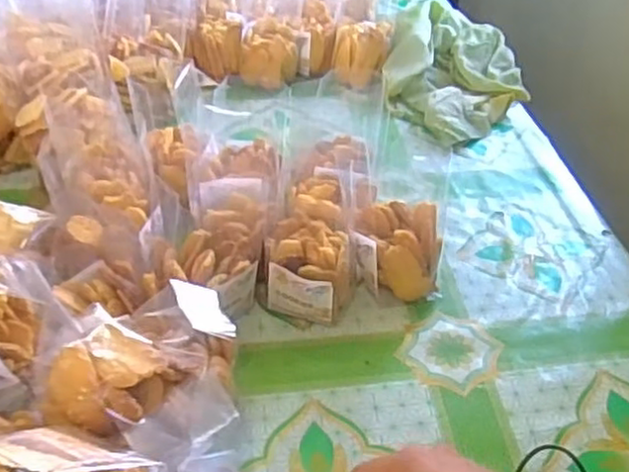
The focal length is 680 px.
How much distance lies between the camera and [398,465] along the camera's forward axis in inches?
14.56

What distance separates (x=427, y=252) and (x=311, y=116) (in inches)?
16.57

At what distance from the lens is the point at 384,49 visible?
1.12 meters

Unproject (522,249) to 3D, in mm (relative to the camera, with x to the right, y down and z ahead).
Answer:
(260, 17, 816)

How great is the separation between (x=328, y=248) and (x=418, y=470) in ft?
1.14

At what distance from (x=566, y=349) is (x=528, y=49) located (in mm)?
1570

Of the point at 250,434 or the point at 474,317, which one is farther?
the point at 474,317

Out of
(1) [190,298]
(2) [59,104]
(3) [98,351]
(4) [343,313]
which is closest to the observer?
(3) [98,351]

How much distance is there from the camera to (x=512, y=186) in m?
0.93

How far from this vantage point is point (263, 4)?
1102 millimetres

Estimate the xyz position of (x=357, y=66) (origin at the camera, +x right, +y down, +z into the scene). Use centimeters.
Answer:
(7.7, -27.9, 112.2)

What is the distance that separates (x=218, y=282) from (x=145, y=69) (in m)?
0.44

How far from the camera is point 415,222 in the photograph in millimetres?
727

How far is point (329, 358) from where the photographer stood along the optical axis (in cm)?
68.4

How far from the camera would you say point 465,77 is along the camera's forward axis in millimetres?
1116

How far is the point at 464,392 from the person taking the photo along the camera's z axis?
645 mm

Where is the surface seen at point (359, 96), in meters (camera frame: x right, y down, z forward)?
(0.079, -0.227, 1.109)

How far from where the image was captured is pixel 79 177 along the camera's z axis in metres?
0.77

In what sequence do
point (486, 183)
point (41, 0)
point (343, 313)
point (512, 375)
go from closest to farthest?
point (512, 375) < point (343, 313) < point (486, 183) < point (41, 0)

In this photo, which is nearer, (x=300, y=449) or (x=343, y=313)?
(x=300, y=449)

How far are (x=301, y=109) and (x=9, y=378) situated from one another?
656 millimetres

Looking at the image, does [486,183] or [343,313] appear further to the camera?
[486,183]

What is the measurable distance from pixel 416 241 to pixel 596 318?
0.22m
